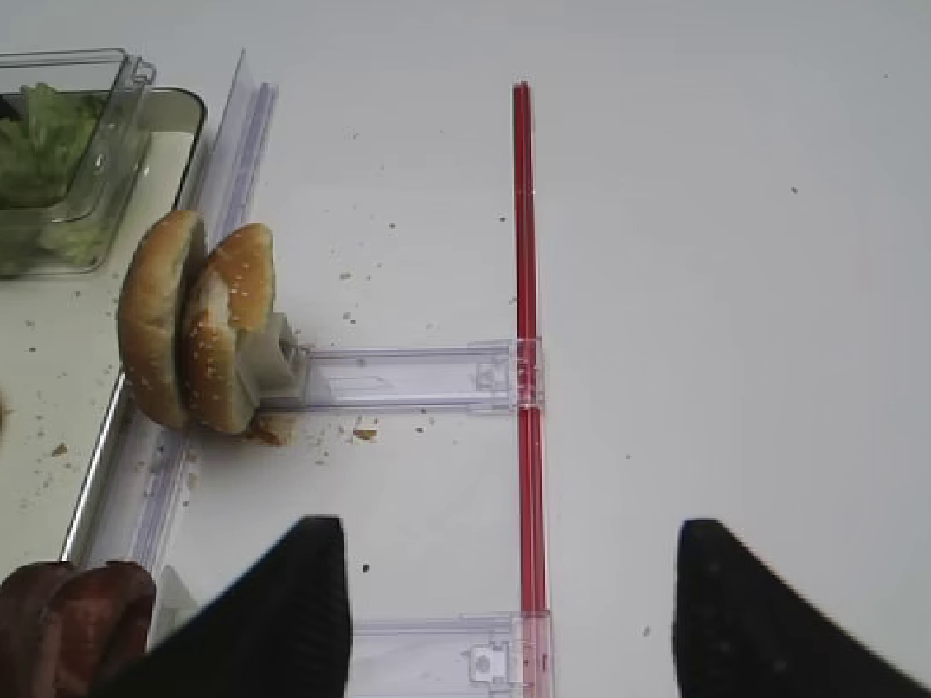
Prompt: In the wrist cam view, is the patties up or down from where the gripper points, and by how much in metres? Tell me briefly.
Response: Looks like 0.111 m down.

Prompt: Determine the axial distance between the fingertips and the patties. Use metres. Tell me briefly.
Response: The patties: 0.121 m.

Prompt: Which way is the patties from the fingertips, left or right, and how far in metres? Answer in a sentence.
Response: It's 0.144 m left.

